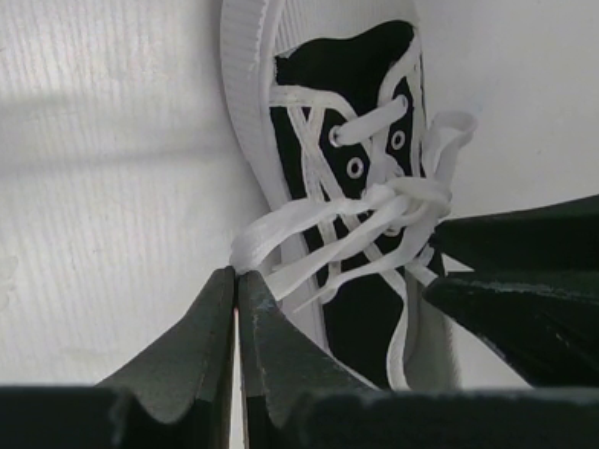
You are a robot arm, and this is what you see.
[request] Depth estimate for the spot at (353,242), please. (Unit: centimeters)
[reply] 23.8 cm
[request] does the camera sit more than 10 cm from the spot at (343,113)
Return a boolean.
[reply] True
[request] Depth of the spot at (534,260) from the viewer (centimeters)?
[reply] 25.7 cm
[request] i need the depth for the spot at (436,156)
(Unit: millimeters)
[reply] 277 mm
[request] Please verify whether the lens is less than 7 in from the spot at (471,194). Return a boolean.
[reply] False
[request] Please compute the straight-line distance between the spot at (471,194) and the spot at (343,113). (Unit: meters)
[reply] 0.173 m
